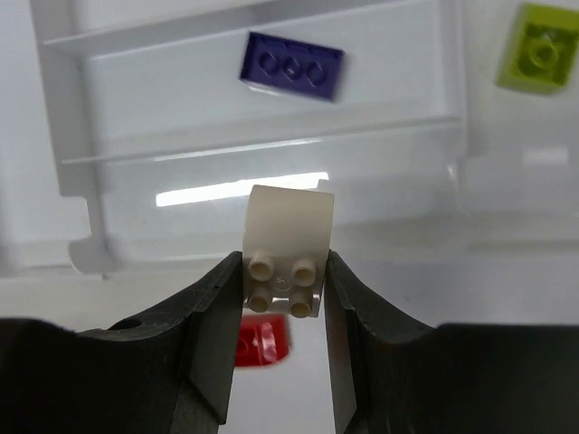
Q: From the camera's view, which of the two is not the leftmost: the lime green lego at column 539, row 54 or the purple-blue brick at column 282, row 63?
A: The lime green lego.
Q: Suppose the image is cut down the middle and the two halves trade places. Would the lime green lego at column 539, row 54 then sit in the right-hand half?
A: No.
